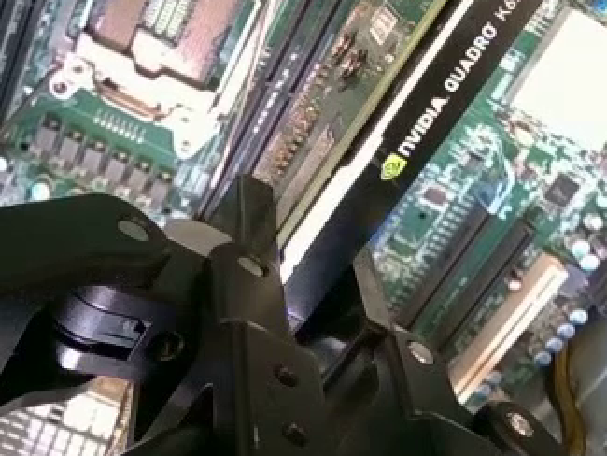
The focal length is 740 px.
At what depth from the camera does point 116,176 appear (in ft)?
1.02

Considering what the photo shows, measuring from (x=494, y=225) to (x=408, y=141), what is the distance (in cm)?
21.0

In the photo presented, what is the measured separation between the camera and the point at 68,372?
0.11 metres

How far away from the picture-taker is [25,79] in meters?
0.30

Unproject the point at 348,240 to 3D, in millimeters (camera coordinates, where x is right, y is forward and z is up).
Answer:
(8, 140, -2)

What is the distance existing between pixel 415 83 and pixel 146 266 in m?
0.06

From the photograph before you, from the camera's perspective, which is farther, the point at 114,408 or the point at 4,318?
the point at 114,408

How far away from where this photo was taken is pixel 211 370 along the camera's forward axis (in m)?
0.10

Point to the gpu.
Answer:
(464, 38)

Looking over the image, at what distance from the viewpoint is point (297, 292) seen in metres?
0.14

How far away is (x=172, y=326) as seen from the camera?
11.3 centimetres

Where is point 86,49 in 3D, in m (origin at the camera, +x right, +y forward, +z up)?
(-0.085, 0.288, 0.070)

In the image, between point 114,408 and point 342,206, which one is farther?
point 114,408

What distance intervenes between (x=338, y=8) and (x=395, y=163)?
0.17 metres

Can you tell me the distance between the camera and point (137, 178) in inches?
12.21

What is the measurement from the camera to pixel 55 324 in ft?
0.34

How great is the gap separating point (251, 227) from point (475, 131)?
0.20 meters

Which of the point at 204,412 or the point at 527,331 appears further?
the point at 527,331
